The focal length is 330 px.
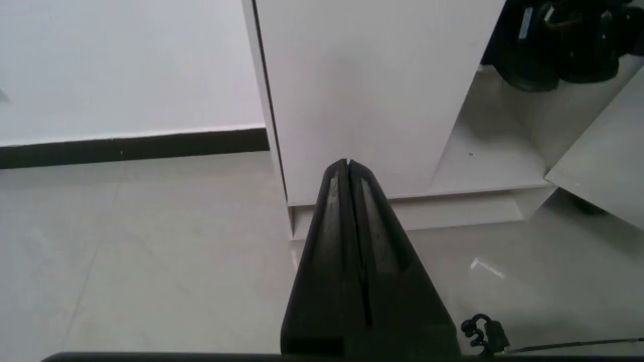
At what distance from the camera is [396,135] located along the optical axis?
1.240ft

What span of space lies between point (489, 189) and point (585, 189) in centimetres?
12.2

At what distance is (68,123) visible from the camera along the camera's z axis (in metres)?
0.586

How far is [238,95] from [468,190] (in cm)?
40.7

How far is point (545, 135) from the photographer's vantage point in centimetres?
48.7

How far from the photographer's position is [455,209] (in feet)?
1.926

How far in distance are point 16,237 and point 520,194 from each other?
88.8 cm

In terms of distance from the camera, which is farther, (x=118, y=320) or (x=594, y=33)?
(x=118, y=320)

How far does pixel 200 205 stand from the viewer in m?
0.601

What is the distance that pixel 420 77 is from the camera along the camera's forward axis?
1.049 ft

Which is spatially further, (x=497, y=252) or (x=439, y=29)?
(x=497, y=252)

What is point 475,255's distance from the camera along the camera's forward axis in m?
0.554

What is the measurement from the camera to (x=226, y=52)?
0.514m

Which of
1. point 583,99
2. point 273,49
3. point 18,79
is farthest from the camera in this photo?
point 18,79

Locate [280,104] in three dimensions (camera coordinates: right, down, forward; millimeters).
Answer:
(-39, -82, 326)

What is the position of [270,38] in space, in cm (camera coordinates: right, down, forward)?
(-4.1, -12.3, 27.2)

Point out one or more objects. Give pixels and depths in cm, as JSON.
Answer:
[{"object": "slippers", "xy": [564, 40], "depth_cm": 30.9}]

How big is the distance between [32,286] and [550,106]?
2.767 ft
